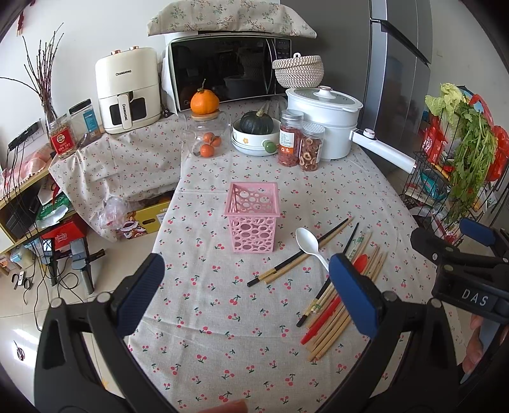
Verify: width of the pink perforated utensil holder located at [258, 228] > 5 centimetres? Yes.
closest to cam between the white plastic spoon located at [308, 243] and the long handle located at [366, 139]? The white plastic spoon.
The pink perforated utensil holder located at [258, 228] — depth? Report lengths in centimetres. Approximately 28.2 centimetres.
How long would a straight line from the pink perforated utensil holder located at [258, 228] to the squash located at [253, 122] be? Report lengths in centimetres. Approximately 34.6 centimetres.
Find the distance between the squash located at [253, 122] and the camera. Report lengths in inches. Approximately 20.2 inches.
